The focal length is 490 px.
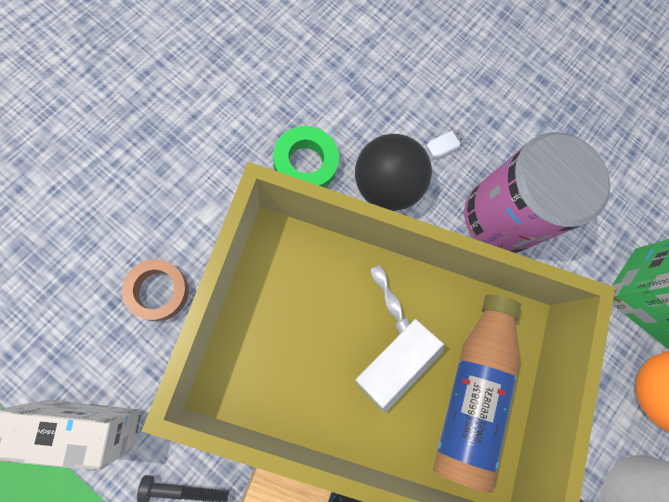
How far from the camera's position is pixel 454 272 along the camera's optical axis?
442 mm

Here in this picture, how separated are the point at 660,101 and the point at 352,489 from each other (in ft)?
1.620

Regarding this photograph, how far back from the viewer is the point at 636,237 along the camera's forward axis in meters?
0.475

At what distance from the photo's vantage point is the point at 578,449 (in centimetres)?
35.1

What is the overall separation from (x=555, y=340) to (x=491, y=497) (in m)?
0.141

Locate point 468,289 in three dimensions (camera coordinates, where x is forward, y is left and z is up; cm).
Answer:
(44.1, -12.1, -3.5)

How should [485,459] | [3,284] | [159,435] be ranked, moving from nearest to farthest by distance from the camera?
[159,435]
[485,459]
[3,284]

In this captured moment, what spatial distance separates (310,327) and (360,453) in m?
0.109

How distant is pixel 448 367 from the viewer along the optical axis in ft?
1.392

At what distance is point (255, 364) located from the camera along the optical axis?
406mm

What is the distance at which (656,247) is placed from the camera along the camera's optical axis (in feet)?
1.437

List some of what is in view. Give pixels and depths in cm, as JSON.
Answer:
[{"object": "box", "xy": [400, 365], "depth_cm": 38.8}, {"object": "ball", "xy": [393, 172], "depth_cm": 39.0}]

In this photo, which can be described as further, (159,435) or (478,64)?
(478,64)

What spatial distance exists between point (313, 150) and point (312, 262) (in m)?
0.107

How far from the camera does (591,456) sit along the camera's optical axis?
0.426 m

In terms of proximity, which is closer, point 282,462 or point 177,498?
point 282,462

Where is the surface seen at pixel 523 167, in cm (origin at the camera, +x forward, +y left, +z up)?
(35.3, -13.8, 6.1)

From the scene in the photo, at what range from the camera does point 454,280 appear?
44.1 cm
